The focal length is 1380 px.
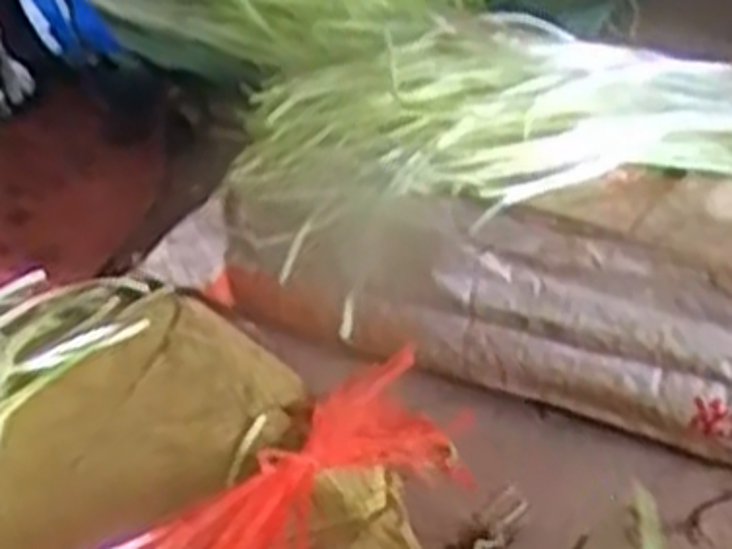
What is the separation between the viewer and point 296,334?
3.696 feet

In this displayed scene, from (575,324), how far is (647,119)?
17.7 cm

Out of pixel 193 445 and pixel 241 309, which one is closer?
pixel 193 445

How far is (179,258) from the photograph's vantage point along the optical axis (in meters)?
1.100

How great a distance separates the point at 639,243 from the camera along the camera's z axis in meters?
0.991

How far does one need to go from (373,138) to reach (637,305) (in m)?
0.240

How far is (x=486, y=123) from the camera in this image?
104.6 centimetres

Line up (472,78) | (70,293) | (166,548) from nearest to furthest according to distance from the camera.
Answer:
(166,548) < (70,293) < (472,78)

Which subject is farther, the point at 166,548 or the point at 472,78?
the point at 472,78

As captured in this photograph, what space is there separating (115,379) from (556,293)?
330mm

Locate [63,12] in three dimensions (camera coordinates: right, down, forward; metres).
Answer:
(-0.322, -0.279, 1.461)

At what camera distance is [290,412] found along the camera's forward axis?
87.5cm

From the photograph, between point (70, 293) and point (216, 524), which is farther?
point (70, 293)

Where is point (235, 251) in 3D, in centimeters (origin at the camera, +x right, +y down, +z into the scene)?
(-10.6, -1.9, 112.3)

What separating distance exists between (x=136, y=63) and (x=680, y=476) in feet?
2.890

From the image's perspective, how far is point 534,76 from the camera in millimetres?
1065

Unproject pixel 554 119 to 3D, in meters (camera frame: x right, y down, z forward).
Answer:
(0.143, -0.118, 1.051)

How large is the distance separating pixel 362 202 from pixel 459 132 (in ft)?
0.310

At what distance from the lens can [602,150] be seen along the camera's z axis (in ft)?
3.473

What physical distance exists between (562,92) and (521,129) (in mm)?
45

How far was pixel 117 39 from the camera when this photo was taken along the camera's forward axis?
1.586 m

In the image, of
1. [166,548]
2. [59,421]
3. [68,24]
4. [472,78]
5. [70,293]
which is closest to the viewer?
[166,548]

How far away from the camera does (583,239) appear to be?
1.017 metres
